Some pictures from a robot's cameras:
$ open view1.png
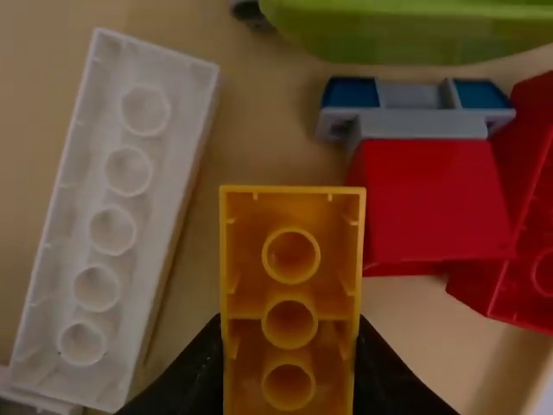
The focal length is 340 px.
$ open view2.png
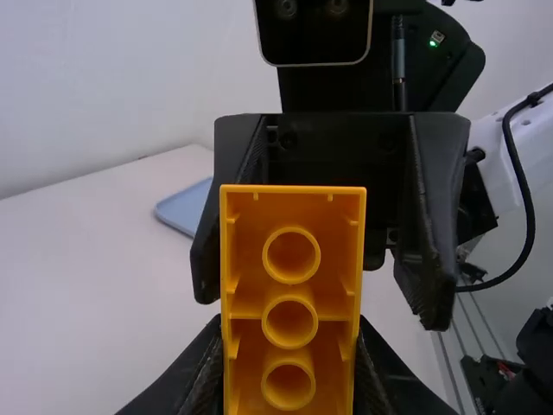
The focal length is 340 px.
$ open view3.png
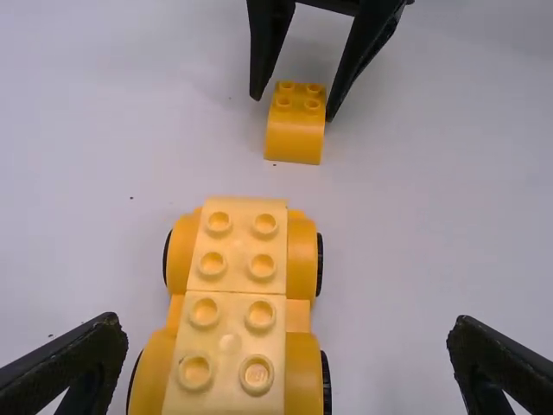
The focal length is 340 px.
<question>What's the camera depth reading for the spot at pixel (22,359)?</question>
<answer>approx. 6.6 cm</answer>
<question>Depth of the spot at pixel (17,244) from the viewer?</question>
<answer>approx. 15.6 cm</answer>
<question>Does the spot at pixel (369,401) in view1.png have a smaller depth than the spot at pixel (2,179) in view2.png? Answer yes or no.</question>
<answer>yes</answer>
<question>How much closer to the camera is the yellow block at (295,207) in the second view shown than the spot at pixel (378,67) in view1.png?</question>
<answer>2.0 cm</answer>
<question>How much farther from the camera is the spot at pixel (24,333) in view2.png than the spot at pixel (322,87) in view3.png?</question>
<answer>11.1 cm</answer>
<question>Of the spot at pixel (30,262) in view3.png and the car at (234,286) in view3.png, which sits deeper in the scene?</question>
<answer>the spot at pixel (30,262) in view3.png</answer>
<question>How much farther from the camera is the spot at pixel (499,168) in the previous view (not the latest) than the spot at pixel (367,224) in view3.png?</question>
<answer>5.1 cm</answer>
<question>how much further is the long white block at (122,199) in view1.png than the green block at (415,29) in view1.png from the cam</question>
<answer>approx. 3.0 cm</answer>
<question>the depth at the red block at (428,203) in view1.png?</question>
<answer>approx. 7.8 cm</answer>
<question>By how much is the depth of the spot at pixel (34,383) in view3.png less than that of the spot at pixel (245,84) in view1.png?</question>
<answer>3.6 cm</answer>
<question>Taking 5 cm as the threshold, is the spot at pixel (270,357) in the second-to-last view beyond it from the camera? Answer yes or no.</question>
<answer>yes</answer>
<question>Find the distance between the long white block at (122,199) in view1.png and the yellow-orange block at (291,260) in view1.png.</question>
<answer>approx. 4.9 cm</answer>
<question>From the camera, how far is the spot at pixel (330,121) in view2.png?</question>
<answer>approx. 13.3 cm</answer>
